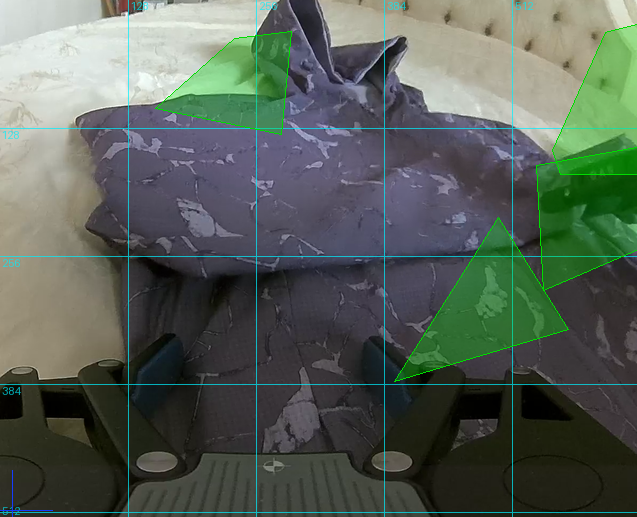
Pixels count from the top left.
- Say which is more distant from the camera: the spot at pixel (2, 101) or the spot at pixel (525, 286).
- The spot at pixel (2, 101)
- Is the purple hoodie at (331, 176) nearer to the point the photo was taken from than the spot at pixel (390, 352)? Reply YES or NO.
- NO
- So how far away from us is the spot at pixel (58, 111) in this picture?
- 25.8 centimeters
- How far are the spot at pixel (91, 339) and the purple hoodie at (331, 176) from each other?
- 17.0 centimeters
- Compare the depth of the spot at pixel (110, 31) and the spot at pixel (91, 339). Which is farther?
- The spot at pixel (110, 31)
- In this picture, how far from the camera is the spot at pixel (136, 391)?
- 9.0 centimeters
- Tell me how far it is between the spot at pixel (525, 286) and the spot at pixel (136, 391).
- 20.0 centimeters
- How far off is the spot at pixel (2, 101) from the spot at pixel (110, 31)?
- 42.2 centimeters
